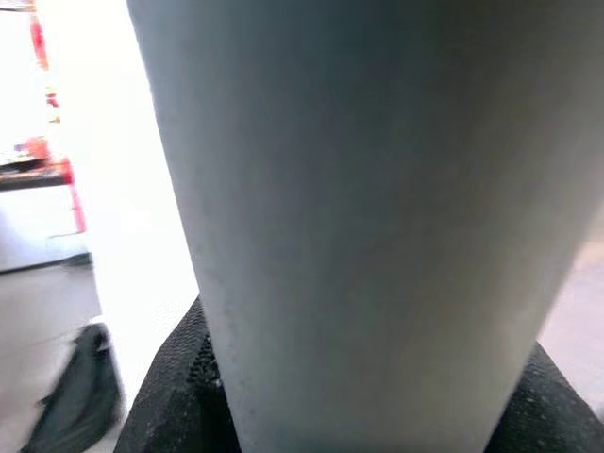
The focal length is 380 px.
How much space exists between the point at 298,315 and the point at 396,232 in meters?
0.018

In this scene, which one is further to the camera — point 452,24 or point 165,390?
point 165,390

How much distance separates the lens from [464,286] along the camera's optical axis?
0.163ft

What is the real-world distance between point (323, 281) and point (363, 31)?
1.16 inches

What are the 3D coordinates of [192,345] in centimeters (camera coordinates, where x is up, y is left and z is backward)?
(-2.1, 1.9, -6.6)

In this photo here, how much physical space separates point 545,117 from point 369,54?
21mm

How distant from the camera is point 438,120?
0.040m

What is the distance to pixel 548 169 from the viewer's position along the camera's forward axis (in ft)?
0.147

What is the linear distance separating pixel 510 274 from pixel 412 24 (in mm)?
34

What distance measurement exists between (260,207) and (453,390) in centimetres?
4.1

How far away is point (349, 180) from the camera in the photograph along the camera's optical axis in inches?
1.70

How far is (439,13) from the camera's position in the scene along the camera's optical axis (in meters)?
0.036

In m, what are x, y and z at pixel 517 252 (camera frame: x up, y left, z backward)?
(-0.004, -0.028, -0.049)

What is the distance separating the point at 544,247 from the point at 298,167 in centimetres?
3.4

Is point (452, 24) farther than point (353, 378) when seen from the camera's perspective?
No

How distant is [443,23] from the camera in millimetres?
36

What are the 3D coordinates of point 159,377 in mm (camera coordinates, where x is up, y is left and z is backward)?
(-25, 23, -63)

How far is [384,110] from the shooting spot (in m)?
0.040

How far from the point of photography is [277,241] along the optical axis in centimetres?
4.9

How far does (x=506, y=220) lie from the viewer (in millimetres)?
46
